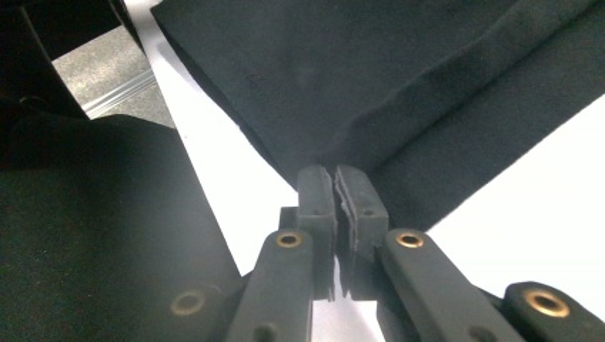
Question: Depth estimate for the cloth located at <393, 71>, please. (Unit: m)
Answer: 0.172 m

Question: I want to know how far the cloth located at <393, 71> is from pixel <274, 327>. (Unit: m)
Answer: 0.157 m

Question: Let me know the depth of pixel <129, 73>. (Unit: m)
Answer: 1.309 m

